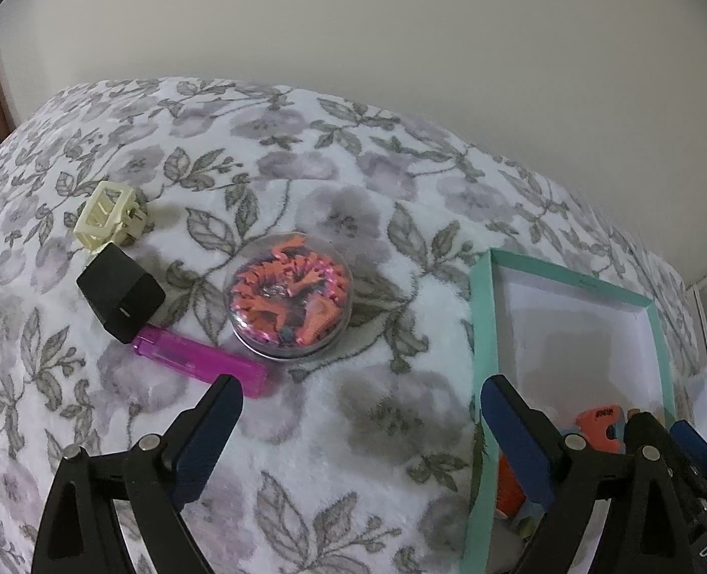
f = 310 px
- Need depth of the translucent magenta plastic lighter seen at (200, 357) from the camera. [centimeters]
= 14.8
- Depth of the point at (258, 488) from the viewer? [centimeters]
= 12.8
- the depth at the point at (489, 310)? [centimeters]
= 17.0
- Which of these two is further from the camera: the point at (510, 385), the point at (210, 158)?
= point at (210, 158)
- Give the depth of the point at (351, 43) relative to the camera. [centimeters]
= 26.9
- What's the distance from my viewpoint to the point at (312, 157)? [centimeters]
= 24.9
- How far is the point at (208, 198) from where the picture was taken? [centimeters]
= 21.1
